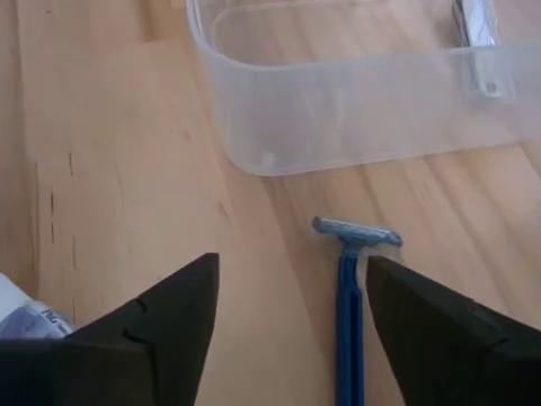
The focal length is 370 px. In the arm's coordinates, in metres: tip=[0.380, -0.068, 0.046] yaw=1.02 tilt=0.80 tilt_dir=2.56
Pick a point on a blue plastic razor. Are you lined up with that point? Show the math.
Blue plastic razor: pixel (349, 296)
Going straight down, the gripper lands at: (285, 302)
Offset right in the picture ≈ 0.028 m
Offset up in the picture ≈ 0.002 m
Picture right, in the arm's axes = (cos(yaw), sin(yaw)) = (cos(1.02), sin(1.02)) = (0.523, 0.852)
Picture up, in the arm's axes = (-sin(yaw), cos(yaw)) = (-0.852, 0.523)
Move = offset right × picture right + offset up × picture up = 0.028 × (0.523, 0.852) + 0.002 × (-0.852, 0.523) = (0.013, 0.025) m
Goal = tip + move = (0.380, -0.068) + (0.013, 0.025) = (0.393, -0.043) m
Distance to move = √(0.013² + 0.025²) = 0.028 m
Lined up (within 0.02 m)? 0.028 ≥ 0.02, so no
